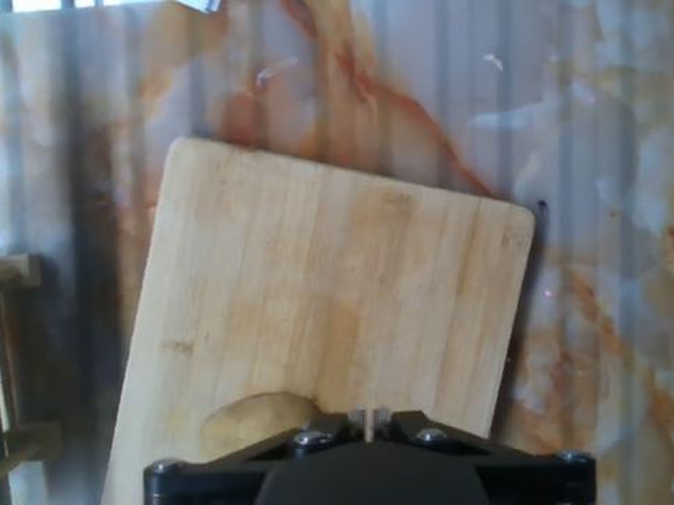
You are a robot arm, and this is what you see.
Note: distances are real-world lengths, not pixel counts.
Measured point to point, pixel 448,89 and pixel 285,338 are 19.4 cm apart.
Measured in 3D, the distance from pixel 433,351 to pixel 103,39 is 29.2 cm.
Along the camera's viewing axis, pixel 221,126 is 42.0 cm out.
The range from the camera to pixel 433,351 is 40.6 cm.
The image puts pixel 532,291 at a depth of 41.6 cm.
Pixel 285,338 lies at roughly 41.1 cm from the camera.
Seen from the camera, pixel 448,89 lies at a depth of 41.0 cm.
